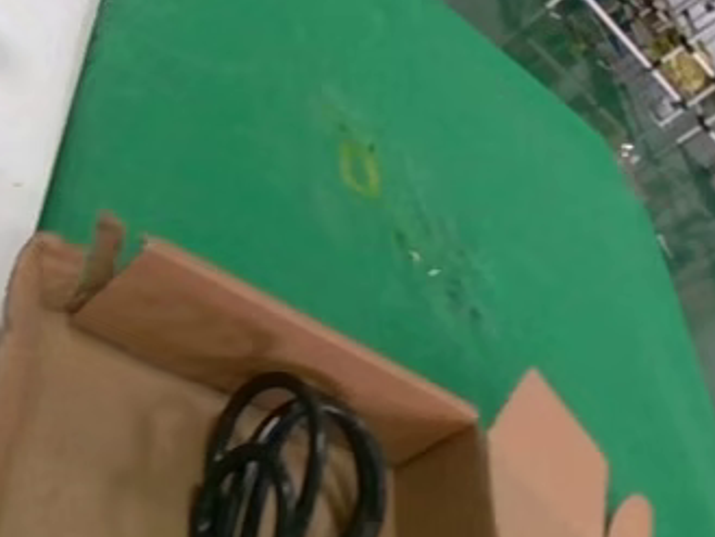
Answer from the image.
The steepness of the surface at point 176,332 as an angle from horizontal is 85 degrees.
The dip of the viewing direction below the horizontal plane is 34 degrees.
